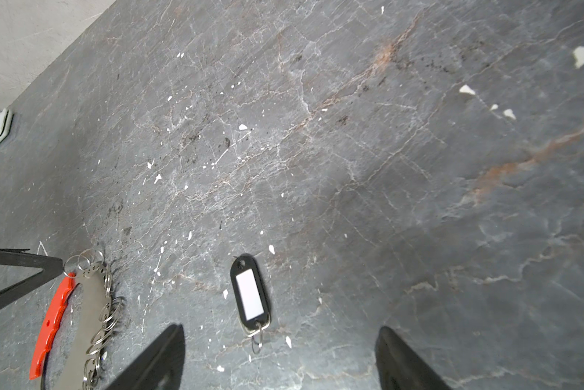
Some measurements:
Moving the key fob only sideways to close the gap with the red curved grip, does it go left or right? left
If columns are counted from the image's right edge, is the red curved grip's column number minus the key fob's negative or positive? positive
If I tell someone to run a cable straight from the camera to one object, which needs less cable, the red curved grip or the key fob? the key fob
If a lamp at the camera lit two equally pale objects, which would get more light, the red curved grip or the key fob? the key fob
